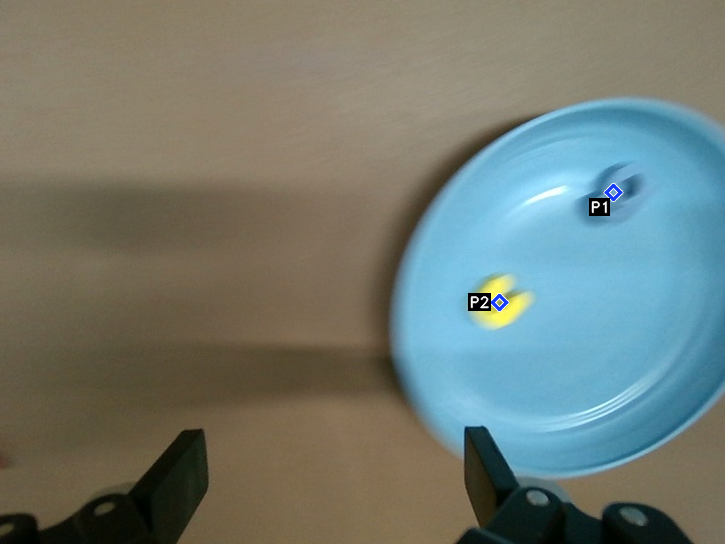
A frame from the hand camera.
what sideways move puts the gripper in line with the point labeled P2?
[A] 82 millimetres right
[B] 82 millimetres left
A
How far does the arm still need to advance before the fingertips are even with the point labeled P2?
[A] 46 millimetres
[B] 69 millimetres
B
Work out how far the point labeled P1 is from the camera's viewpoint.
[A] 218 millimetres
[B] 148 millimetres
A
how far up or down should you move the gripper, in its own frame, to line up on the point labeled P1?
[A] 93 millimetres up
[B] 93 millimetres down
A
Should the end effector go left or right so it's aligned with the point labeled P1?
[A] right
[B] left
A
